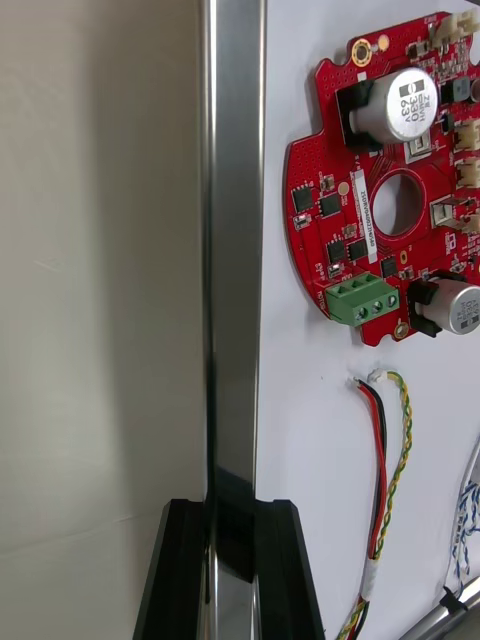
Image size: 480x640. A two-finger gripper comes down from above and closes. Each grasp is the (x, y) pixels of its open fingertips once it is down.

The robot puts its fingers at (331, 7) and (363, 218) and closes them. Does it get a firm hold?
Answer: No

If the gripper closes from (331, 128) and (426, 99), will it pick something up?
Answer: Yes

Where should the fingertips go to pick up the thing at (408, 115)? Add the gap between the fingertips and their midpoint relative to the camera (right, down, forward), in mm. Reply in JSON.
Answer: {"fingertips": [[378, 26], [389, 186]], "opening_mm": 54, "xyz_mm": [56, -76, 144]}

